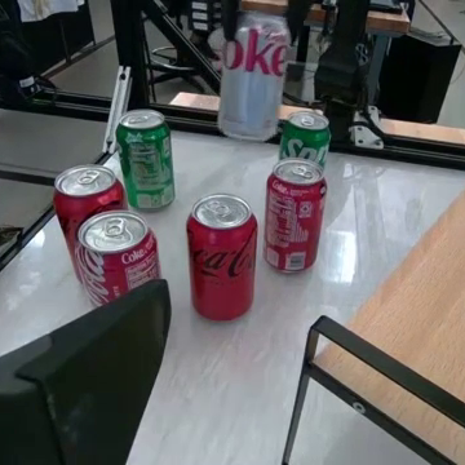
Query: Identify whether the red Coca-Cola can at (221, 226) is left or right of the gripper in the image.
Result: left
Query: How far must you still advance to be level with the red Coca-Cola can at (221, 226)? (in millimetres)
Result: roughly 242mm
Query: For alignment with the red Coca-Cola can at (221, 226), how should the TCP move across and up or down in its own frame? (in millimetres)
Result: 64mm to the left; 66mm down
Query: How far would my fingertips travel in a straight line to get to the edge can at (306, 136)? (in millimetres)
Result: roughly 445mm
